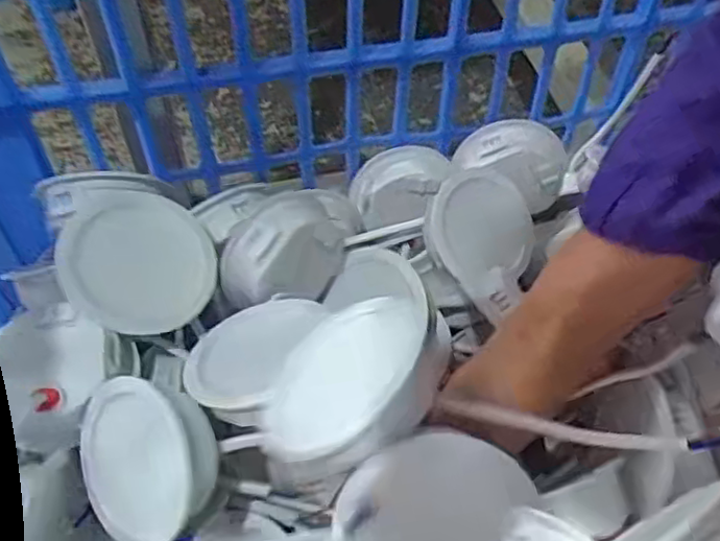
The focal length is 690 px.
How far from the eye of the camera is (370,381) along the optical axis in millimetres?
254

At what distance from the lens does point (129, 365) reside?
1.067ft

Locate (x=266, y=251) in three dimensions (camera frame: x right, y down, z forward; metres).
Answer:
(-0.047, -0.010, 0.346)

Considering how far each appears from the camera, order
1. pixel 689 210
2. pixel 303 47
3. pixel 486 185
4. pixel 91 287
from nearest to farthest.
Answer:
pixel 689 210 < pixel 91 287 < pixel 303 47 < pixel 486 185

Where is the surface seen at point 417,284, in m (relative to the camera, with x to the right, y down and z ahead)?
(0.032, 0.008, 0.387)

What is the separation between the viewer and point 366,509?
9.45 inches

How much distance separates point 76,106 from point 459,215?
0.721 feet

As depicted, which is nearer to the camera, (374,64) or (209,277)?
(209,277)

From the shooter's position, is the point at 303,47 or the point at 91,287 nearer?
the point at 91,287

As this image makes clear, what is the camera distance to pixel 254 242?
345 mm

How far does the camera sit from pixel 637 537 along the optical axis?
10.46 inches

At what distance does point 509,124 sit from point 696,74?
18.4cm

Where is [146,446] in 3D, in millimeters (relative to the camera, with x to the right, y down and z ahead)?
(-91, 75, 296)

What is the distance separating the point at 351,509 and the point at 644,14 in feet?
1.083

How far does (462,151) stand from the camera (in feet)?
1.411

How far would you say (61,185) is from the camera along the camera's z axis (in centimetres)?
34.8

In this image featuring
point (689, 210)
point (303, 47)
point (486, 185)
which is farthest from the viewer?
point (486, 185)

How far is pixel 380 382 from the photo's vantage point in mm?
249

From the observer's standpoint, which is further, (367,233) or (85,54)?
(367,233)

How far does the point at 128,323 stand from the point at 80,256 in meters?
0.038

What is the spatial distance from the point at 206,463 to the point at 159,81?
0.196 meters

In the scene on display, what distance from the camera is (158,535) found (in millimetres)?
291

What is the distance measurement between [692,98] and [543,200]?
208 millimetres
